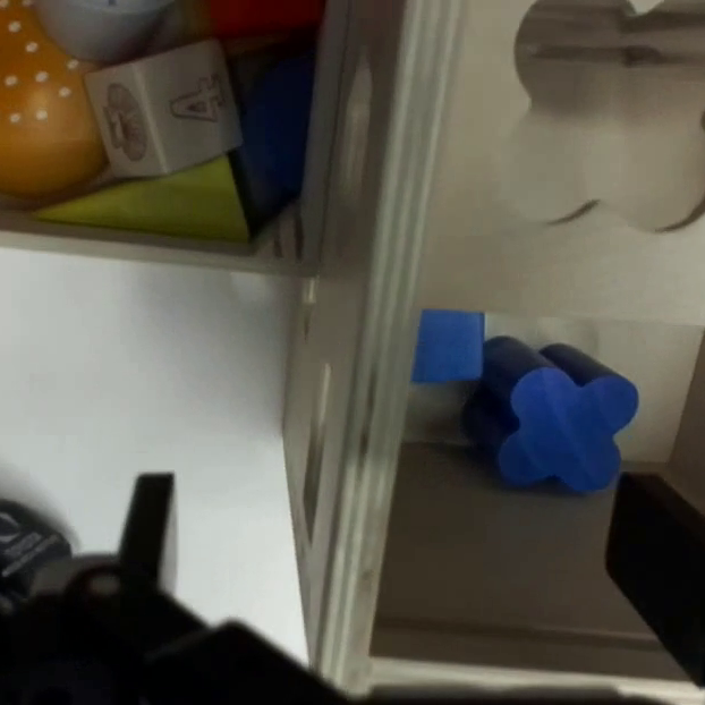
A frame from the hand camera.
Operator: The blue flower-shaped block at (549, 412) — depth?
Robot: The blue flower-shaped block at (549, 412) lies at roughly 24.5 cm from the camera.
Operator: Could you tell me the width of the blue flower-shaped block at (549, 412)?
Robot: Width-wise, the blue flower-shaped block at (549, 412) comes in at 4.4 cm.
